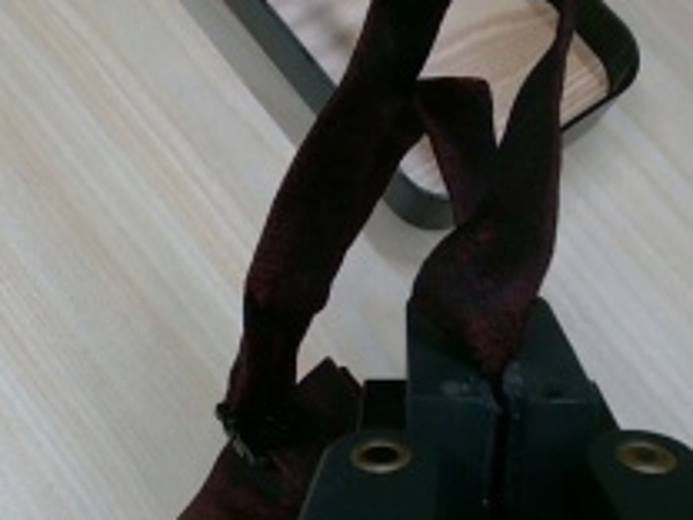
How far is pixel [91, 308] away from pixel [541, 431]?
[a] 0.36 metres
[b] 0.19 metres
[b]
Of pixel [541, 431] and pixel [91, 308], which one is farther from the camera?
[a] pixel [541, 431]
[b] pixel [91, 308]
[b]
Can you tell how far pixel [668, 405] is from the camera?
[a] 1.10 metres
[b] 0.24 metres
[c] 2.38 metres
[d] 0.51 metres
[b]
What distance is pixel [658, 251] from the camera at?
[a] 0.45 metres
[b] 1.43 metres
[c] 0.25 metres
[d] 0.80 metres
[c]
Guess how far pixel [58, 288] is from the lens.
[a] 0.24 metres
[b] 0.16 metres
[a]
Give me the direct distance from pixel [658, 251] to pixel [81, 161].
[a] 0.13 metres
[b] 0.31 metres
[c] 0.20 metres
[c]
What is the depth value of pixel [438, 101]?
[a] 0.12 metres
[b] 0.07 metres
[a]
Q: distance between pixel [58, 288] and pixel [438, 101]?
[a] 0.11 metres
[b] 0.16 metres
[b]
